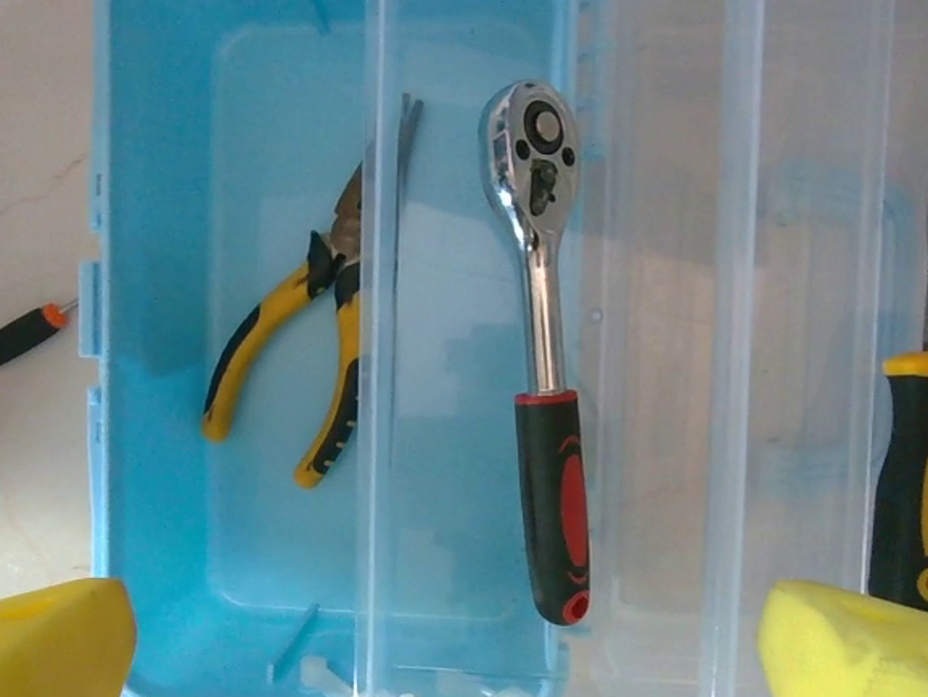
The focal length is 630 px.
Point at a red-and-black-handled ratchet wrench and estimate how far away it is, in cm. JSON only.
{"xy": [547, 354], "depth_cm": 17.3}
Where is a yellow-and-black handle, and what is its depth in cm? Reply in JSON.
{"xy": [915, 485], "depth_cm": 14.0}
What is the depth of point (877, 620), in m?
0.08
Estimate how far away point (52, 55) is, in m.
0.28
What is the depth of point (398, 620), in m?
0.27
